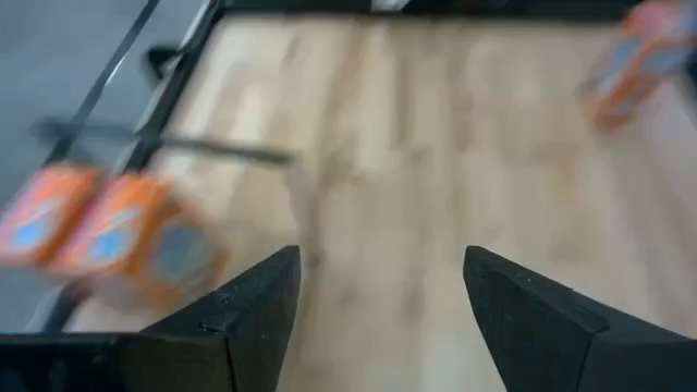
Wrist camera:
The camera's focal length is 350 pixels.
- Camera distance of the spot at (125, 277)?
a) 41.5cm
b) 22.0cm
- b)
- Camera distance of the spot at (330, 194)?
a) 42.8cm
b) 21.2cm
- a)
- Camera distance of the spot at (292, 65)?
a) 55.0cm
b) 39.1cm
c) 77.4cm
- a)
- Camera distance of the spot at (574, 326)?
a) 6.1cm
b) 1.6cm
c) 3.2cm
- a)
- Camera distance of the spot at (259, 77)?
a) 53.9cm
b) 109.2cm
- a)
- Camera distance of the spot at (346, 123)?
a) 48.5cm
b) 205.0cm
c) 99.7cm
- a)
